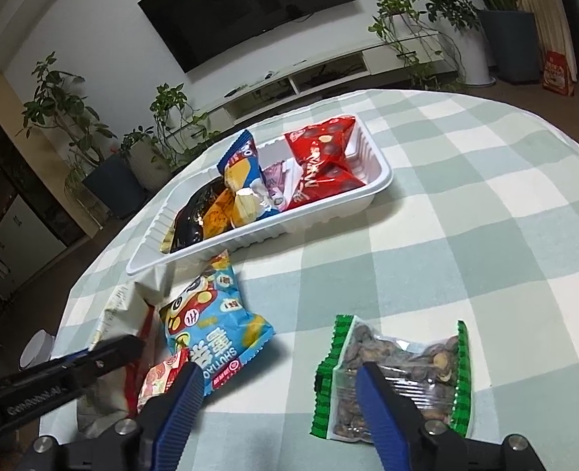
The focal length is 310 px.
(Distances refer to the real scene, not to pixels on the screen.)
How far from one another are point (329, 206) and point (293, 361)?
0.112 meters

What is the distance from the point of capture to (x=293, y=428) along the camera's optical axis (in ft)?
0.423

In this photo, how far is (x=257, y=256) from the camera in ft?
0.834

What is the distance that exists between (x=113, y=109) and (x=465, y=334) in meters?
2.774

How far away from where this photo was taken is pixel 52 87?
180.1 centimetres

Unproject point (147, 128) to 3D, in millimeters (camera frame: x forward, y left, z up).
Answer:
(2230, 1142, 931)

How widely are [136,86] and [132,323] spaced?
8.206 feet

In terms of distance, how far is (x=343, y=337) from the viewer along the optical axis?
0.140 m

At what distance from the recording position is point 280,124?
524 millimetres

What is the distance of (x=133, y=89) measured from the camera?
2.036m

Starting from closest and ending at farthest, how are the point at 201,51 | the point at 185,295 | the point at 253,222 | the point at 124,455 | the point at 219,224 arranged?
the point at 124,455, the point at 185,295, the point at 253,222, the point at 219,224, the point at 201,51

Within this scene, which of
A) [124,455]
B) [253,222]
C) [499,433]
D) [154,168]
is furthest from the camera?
[154,168]

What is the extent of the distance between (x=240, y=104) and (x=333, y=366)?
220.3 cm

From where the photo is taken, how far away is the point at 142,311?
0.664ft

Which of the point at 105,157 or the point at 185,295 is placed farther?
the point at 105,157

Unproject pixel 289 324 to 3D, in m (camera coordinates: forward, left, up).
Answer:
(0.184, 0.000, -0.055)

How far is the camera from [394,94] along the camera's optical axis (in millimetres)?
445

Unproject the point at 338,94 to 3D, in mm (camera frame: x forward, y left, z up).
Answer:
(1946, -343, 993)

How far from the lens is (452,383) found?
10.4 cm

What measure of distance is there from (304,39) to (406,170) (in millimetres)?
2099

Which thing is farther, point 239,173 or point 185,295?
point 239,173

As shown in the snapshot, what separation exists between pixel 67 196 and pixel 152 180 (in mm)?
1106

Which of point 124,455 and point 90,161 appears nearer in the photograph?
point 124,455
